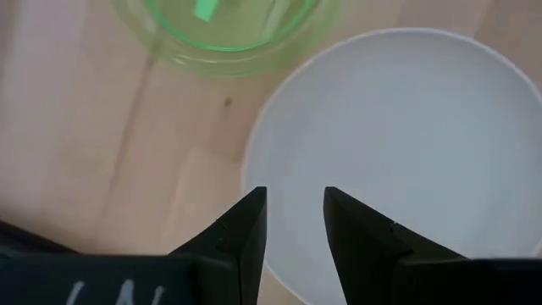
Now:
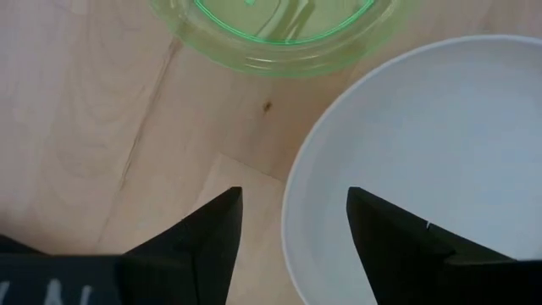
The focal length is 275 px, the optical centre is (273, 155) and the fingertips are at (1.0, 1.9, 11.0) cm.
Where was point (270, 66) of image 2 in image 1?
[228, 68]
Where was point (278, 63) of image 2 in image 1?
[234, 66]
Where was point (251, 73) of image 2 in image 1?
[213, 76]
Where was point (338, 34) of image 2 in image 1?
[279, 38]
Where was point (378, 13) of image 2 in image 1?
[309, 15]
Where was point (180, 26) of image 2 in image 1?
[154, 46]
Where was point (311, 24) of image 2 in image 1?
[255, 34]
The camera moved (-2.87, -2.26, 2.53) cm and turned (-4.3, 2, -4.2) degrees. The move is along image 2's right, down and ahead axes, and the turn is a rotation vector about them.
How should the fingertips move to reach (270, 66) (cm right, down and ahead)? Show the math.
Same point in image 1: (228, 68)
Lens distortion: small
Without the rotation = (228, 68) rotated by (4.3, -2, 4.2) degrees = (224, 41)
Disparity in x = 224 - 270 = -46 px
Pixels from centre = 224 - 273 = -49 px
Depth = (focal length * move right - pixels from centre * move ahead) / disparity = (275 * (-2.87) - (-49) * 2.53) / (-46) = (-789.25 - (-123.97)) / (-46) = -665.28 / (-46) = 14.5 cm
Right of the camera = (x - centre x) * depth / focal length = (270 - 273) * 14.5 / 275 = -0.2 cm
Down from the camera = (y - centre y) * depth / focal length = (66 - 155) * 14.5 / 275 = -4.7 cm
Offset = (right, down, depth) - fingertips = (-0.2, -4.7, 14.5) - (1.0, 1.9, 11.0) = (-1.2, -6.6, 3.5) cm
Between the fingers? no
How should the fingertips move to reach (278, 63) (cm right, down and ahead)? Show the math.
Same point in image 1: (234, 66)
Lens distortion: small
Without the rotation = (234, 66) rotated by (4.3, -2, 4.2) degrees = (231, 39)
Disparity in x = 231 - 278 = -47 px
Pixels from centre = 231 - 273 = -42 px
Depth = (focal length * move right - pixels from centre * move ahead) / disparity = (275 * (-2.87) - (-42) * 2.53) / (-47) = (-789.25 - (-106.26)) / (-47) = -682.99 / (-47) = 14.5 cm
Right of the camera = (x - centre x) * depth / focal length = (278 - 273) * 14.5 / 275 = 0.3 cm
Down from the camera = (y - centre y) * depth / focal length = (63 - 155) * 14.5 / 275 = -4.9 cm
Offset = (right, down, depth) - fingertips = (0.3, -4.9, 14.5) - (1.0, 1.9, 11.0) = (-0.7, -6.8, 3.5) cm
Between the fingers? no
